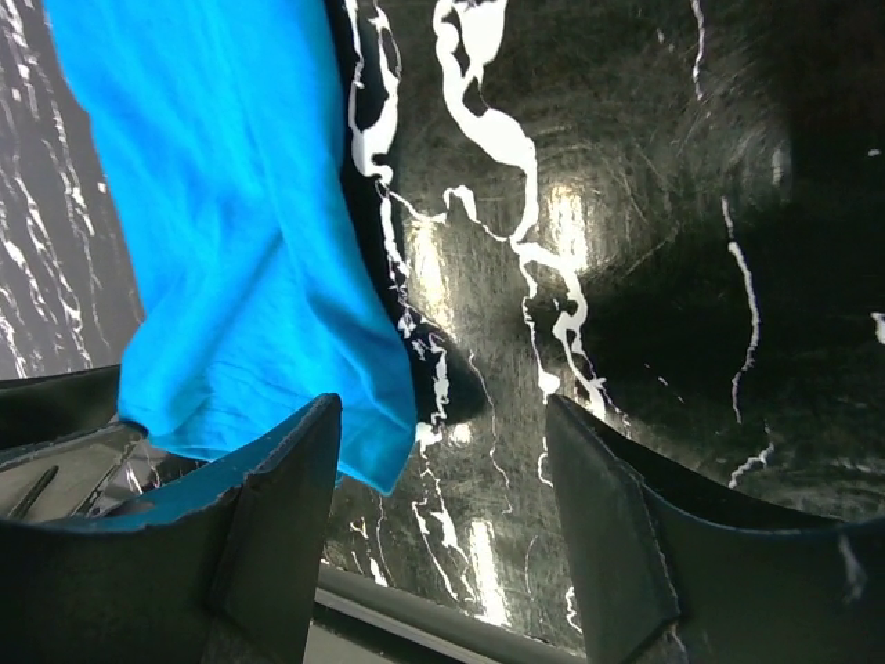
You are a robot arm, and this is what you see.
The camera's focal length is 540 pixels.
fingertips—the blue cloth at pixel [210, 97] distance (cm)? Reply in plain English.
The fingertips are 14.1 centimetres from the blue cloth.
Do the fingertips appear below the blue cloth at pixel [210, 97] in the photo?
Yes.
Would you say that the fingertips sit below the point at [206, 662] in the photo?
No.
